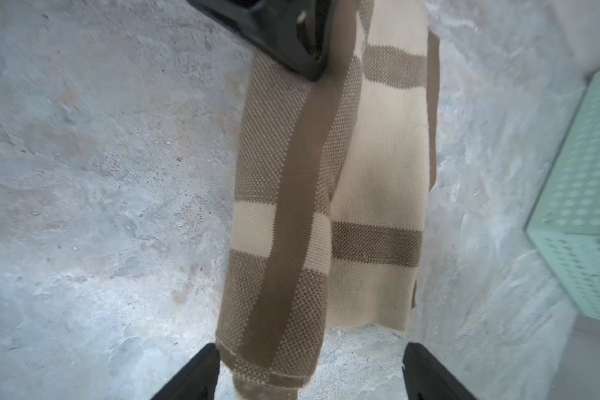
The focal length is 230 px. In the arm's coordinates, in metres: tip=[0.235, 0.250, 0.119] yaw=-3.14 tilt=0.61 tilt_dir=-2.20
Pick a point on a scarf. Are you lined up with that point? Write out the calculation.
Scarf: at (377, 162)
Going straight down, the gripper lands at: (291, 313)
Error right in the picture ≈ 0.099 m
Error up in the picture ≈ 0.099 m
Picture right, in the arm's axes = (cos(yaw), sin(yaw)) = (cos(-3.14), sin(-3.14)) = (-1.000, -0.002)
Picture up, in the arm's axes = (-sin(yaw), cos(yaw)) = (0.002, -1.000)
Move = error right × picture right + error up × picture up = 0.099 × (-1.000, -0.002) + 0.099 × (0.002, -1.000) = (-0.099, -0.099) m
Goal = tip + move = (0.235, 0.250) + (-0.099, -0.099) = (0.136, 0.151) m
Length of the move = √((-0.099)² + (-0.099)²) = 0.140 m
Lined up (within 0.02 m)? 0.140 ≥ 0.02, so no
